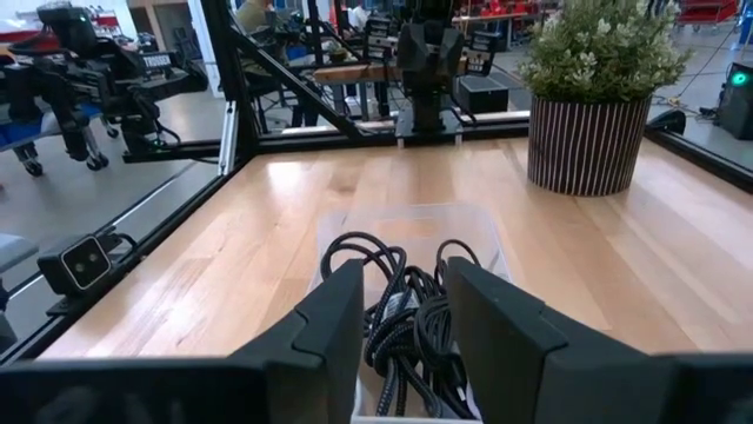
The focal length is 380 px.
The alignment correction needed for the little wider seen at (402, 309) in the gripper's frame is 0.3 inches right and 3.9 inches down.
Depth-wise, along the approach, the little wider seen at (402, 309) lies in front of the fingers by 4.9 inches.
